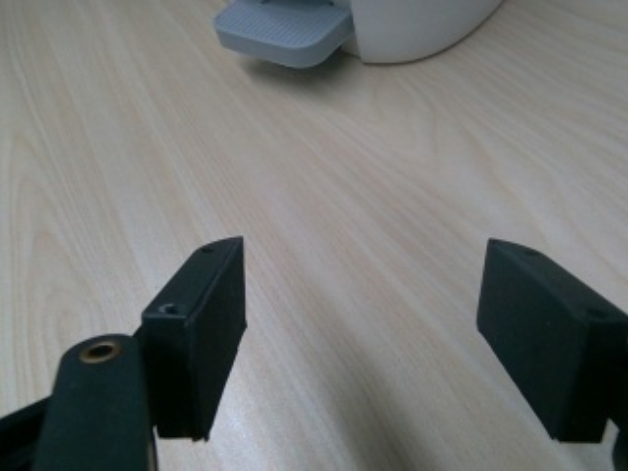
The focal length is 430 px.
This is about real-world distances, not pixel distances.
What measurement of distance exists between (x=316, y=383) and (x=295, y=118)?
0.418ft

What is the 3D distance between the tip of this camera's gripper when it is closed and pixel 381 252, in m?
0.053

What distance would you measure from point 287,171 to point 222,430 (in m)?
0.109

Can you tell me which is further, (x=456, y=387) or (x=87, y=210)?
(x=87, y=210)

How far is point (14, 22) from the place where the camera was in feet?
1.072

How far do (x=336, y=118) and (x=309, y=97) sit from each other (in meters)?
0.023

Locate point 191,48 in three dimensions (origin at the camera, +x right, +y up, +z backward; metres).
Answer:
(-0.075, 0.115, -0.261)

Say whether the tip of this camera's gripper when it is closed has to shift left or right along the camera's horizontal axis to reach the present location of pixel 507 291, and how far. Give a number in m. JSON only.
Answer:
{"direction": "right", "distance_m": 0.030}

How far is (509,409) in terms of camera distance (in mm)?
126

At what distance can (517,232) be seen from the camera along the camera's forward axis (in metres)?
0.156

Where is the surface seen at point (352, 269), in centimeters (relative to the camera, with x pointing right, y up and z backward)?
(1.4, -1.3, -16.1)

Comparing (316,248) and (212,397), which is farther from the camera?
(316,248)

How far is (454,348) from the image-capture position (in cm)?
13.9

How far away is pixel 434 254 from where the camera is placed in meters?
0.158

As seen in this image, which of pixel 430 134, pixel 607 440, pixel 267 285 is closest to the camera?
pixel 607 440

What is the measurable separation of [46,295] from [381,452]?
151 mm

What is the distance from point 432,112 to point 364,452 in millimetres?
145

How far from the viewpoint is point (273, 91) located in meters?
0.225

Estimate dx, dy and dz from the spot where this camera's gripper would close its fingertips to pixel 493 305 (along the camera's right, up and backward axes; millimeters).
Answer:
(29, -9, 19)

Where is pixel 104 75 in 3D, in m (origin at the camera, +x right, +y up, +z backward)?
(-0.129, 0.099, -0.264)

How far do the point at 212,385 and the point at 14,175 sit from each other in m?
0.220

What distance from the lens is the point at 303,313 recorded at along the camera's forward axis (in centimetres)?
15.6

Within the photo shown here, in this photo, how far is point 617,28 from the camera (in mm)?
201

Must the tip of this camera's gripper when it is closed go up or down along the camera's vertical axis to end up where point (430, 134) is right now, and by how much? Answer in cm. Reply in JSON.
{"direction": "up", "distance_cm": 5.1}

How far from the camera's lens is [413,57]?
211 millimetres

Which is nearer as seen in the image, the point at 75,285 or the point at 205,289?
the point at 205,289

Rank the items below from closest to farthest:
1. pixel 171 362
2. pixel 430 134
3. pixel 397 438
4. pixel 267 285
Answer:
pixel 171 362 → pixel 397 438 → pixel 267 285 → pixel 430 134
